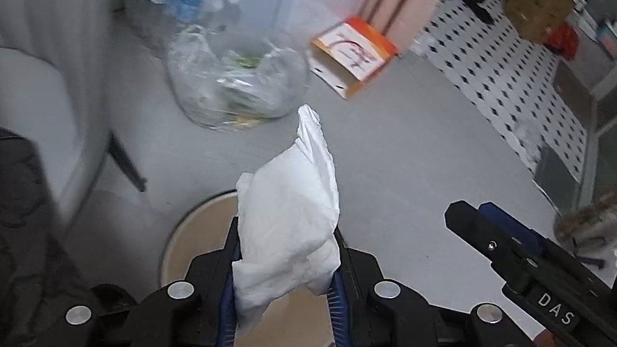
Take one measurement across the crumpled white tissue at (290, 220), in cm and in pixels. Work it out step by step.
Physical size ≈ 3.0 cm
Endpoints: (238, 221), (338, 220)
Apparent size = √((338 - 238)² + (221 - 220)²) = 100 px
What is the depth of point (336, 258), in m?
0.092
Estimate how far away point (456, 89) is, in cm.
131.0
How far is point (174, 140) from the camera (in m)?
0.903
